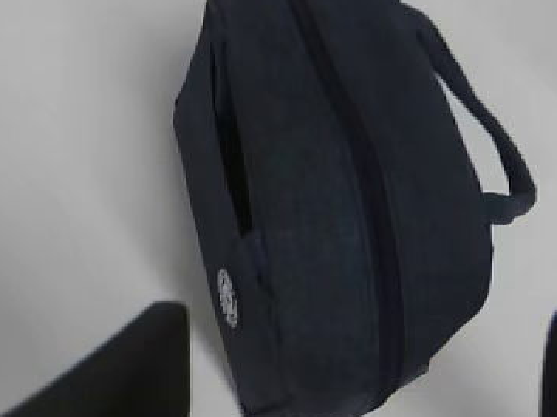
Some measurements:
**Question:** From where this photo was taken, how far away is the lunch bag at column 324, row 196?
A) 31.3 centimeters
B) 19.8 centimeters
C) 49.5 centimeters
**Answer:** A

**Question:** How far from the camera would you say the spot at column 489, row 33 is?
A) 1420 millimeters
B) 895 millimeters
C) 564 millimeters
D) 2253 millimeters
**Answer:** C

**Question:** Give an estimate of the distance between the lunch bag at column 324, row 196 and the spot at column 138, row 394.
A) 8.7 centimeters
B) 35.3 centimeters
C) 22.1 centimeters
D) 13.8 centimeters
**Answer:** C

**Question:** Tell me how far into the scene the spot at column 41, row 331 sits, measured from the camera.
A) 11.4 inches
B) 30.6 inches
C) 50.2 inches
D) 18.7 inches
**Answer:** D

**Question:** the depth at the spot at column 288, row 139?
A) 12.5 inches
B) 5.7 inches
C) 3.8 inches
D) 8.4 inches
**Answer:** A

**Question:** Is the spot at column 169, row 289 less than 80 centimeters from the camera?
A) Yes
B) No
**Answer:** A

